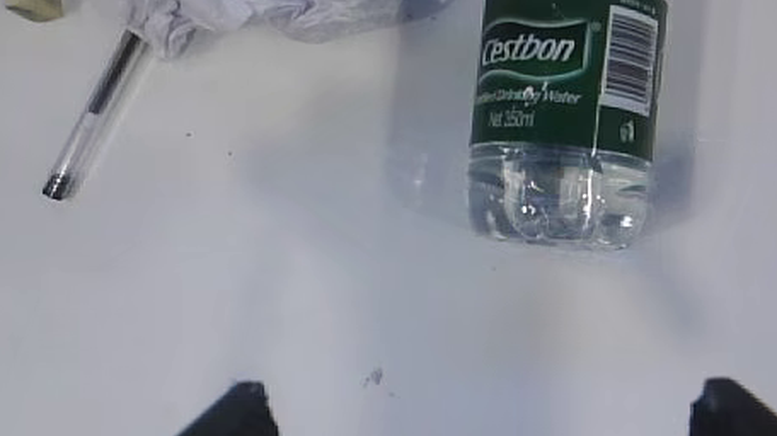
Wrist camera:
Q1. Would the gripper still be short of the pen seen at [67, 176] after advancing 15 cm in the direction it points?
a) No b) Yes
A1. b)

Q2. State the lateral offset of the pen seen at [67, 176] with respect to the gripper tips.
a) 16 cm to the left b) 16 cm to the right
A2. a)

